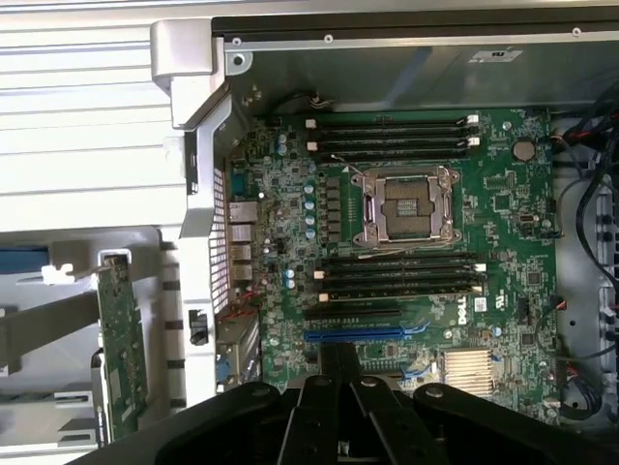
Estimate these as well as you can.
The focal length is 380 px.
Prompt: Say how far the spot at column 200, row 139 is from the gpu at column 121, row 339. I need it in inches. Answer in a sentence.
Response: From the spot at column 200, row 139 to the gpu at column 121, row 339 it is 7.7in.

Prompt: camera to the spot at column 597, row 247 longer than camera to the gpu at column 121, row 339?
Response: Yes

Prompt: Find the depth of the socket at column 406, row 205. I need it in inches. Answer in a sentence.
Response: In this image, the depth of the socket at column 406, row 205 is roughly 14.0in.

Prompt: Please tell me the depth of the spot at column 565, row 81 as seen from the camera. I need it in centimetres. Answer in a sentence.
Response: From the viewpoint of this photo, the spot at column 565, row 81 is 29.8cm away.

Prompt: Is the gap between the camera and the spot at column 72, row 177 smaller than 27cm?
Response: No

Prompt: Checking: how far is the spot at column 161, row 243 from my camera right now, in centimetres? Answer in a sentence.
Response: Along the camera's viewing axis, the spot at column 161, row 243 is 37.6cm out.

